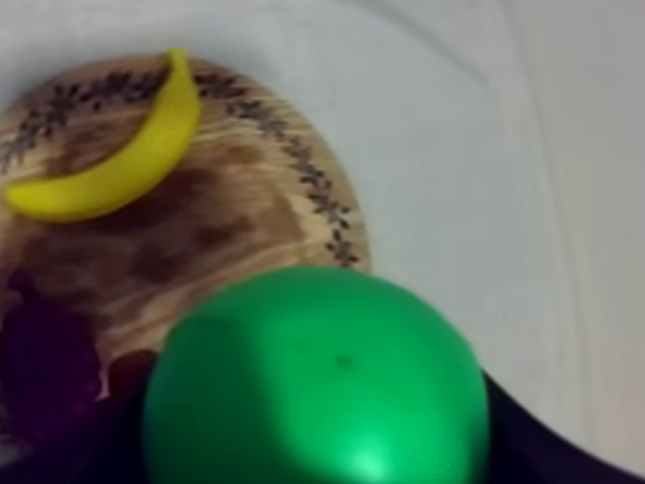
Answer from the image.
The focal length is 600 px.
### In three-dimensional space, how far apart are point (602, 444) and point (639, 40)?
40.3 centimetres.

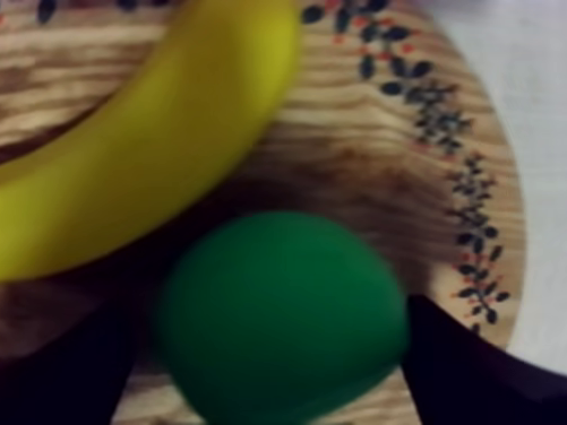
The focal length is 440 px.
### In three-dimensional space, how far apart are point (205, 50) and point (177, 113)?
1.5 centimetres.

